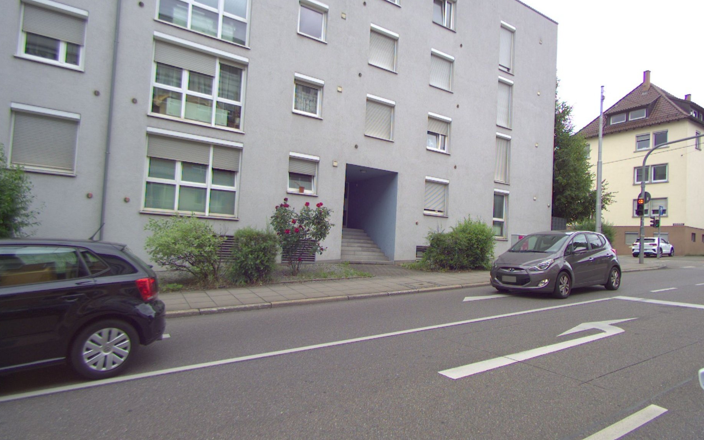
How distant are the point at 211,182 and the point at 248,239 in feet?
10.6

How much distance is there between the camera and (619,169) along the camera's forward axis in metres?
35.7

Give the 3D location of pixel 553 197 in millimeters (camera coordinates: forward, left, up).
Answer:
(21921, -11739, 1254)

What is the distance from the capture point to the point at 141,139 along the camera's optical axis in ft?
35.9

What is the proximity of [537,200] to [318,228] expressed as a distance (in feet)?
47.8

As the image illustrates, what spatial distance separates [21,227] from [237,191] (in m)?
5.50

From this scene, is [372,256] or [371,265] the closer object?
[371,265]

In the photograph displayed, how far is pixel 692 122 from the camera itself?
3291 centimetres

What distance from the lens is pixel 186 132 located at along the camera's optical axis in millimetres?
11461

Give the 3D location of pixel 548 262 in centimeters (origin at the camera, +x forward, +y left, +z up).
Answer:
(909, -475, -100)

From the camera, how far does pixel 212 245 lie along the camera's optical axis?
9630 millimetres

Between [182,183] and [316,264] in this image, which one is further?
[316,264]

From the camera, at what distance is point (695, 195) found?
1304 inches

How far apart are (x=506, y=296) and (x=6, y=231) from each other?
424 inches

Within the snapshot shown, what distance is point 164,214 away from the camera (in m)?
11.2

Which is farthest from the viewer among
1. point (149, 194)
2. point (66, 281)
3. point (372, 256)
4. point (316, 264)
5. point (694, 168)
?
point (694, 168)

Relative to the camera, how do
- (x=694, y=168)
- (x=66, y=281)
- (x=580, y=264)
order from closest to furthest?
(x=66, y=281) → (x=580, y=264) → (x=694, y=168)

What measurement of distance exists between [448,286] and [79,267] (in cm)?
858

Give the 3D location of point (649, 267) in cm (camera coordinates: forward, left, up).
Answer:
(1564, -1237, -192)

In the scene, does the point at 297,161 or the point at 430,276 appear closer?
the point at 430,276

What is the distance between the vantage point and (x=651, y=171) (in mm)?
36301

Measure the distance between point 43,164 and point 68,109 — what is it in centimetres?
155

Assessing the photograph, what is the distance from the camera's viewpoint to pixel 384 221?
52.6 ft
